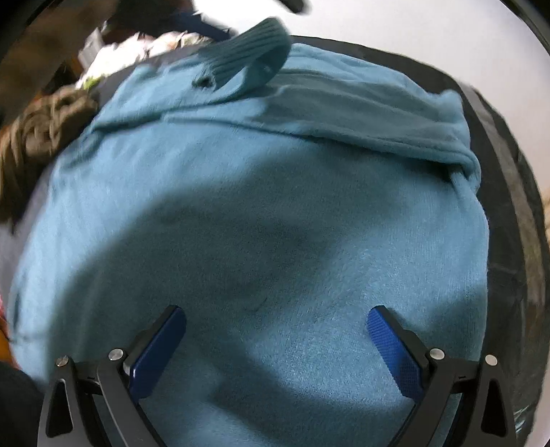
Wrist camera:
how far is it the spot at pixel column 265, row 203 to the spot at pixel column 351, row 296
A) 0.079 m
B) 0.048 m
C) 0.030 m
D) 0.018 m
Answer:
A
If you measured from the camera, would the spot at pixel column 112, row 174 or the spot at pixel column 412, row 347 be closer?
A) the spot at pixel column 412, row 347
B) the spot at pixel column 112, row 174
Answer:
A
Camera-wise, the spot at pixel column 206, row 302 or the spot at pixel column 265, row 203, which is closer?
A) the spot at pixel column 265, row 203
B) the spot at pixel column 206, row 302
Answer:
B
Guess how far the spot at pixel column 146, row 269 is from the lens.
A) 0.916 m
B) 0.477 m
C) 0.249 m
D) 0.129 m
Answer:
D
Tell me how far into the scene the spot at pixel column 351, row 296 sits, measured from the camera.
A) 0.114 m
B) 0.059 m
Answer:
A
